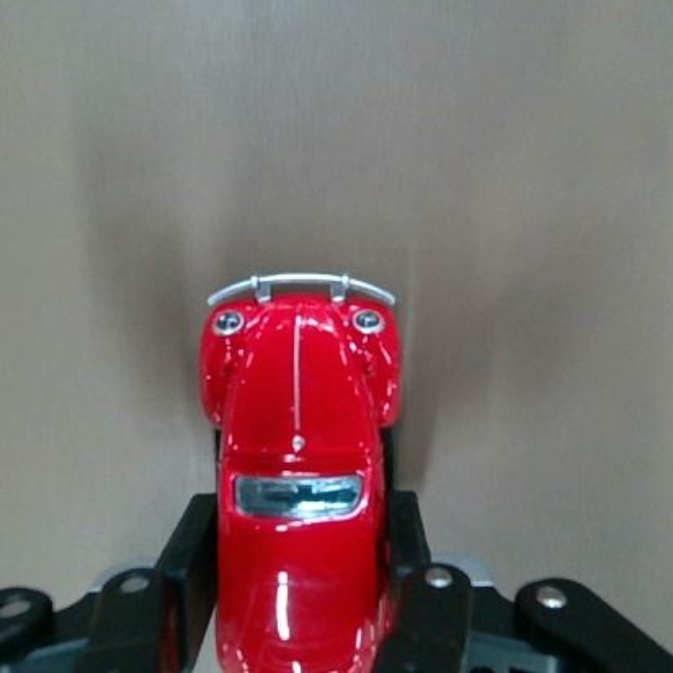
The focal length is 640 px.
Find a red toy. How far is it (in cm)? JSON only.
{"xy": [301, 366], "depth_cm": 13.0}
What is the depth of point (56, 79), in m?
0.14
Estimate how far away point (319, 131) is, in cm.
14.7
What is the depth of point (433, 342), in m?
0.16
